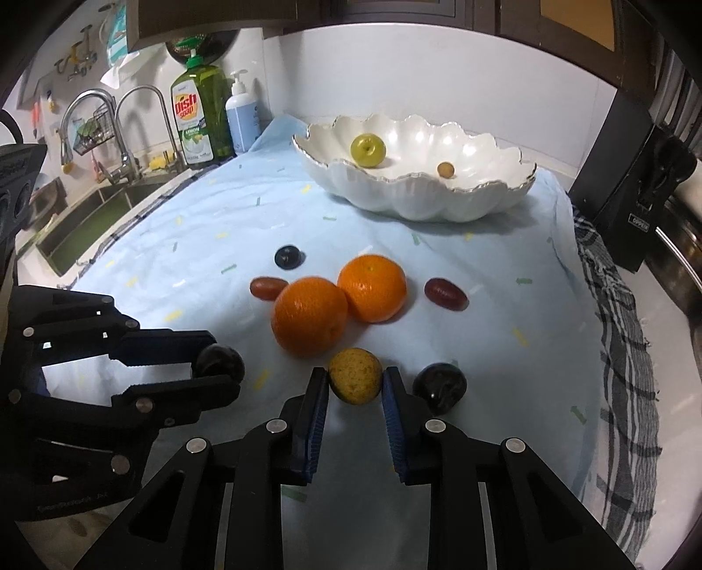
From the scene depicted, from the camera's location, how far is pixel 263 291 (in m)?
0.186

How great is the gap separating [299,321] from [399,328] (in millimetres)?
67

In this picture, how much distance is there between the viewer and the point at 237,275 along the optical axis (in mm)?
208

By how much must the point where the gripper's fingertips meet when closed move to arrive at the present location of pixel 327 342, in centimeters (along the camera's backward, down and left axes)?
(-1.5, -1.4, 1.6)

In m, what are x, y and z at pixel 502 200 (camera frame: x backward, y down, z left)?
(-0.203, -0.090, -0.131)

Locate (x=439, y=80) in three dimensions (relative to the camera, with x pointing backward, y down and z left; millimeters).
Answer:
(-304, -349, -133)

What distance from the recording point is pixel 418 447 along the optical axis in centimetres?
7.2

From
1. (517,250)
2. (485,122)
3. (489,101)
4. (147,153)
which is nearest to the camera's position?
(517,250)

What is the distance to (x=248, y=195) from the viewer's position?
0.307 m

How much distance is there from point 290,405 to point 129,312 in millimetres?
203

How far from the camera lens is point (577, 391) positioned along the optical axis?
122 millimetres

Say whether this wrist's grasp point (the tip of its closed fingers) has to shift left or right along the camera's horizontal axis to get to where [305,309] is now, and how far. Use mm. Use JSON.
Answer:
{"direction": "left", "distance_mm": 26}

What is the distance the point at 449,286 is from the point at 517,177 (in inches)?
7.18

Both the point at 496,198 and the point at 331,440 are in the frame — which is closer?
the point at 331,440

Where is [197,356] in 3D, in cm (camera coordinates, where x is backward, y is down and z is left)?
(-12.5, 2.9, 8.4)

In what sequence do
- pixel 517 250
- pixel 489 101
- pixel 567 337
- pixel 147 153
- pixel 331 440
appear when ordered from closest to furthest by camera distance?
pixel 331 440 < pixel 567 337 < pixel 517 250 < pixel 489 101 < pixel 147 153

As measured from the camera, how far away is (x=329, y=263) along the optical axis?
0.214 m

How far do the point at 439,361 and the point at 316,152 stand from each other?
0.930ft

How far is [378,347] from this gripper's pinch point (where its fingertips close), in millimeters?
36

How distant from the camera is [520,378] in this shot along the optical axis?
138 millimetres

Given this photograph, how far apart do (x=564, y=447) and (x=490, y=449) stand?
9.4 centimetres

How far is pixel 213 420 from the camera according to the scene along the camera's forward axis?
12.8 cm

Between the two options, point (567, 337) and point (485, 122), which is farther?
point (485, 122)

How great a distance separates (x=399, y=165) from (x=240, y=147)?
1.028 ft

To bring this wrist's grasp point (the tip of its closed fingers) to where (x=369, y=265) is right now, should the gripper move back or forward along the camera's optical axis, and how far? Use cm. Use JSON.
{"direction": "forward", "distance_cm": 3.5}

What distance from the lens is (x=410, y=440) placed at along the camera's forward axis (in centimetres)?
7.4

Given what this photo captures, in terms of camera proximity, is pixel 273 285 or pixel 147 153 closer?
pixel 273 285
